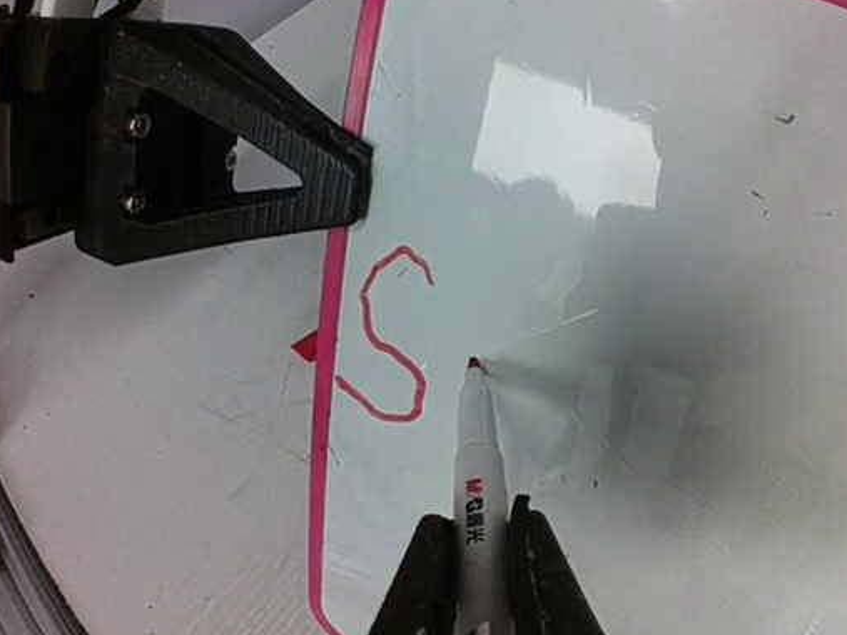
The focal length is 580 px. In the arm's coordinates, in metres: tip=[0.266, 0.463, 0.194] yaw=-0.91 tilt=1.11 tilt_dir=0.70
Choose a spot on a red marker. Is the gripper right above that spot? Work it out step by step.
Red marker: pixel (478, 457)
Going straight down, the gripper lands at: (517, 590)
Error right in the picture ≈ -0.003 m
Error up in the picture ≈ 0.015 m
Picture right, in the arm's axes = (cos(yaw), sin(yaw)) = (cos(-0.91), sin(-0.91)) = (0.614, -0.790)
Picture up, in the arm's axes = (-sin(yaw), cos(yaw)) = (0.790, 0.614)
Move = error right × picture right + error up × picture up = -0.003 × (0.614, -0.790) + 0.015 × (0.790, 0.614) = (0.010, 0.012) m
New position = tip + move = (0.266, 0.463) + (0.010, 0.012) = (0.276, 0.475) m
Distance to move = √(0.010² + 0.012²) = 0.016 m
Lined up (within 0.02 m)? 0.016 < 0.02, so yes
